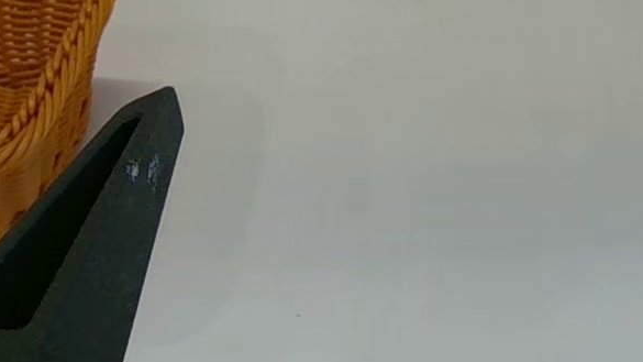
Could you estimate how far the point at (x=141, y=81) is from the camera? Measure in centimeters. About 45 centimeters
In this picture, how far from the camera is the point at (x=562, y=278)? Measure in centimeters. About 32 centimeters
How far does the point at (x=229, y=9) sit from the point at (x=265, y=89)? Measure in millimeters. About 107 millimeters
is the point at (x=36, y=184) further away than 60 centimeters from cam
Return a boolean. False
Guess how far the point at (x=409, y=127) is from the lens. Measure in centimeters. About 40 centimeters
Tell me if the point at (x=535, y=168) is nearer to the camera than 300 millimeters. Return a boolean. False
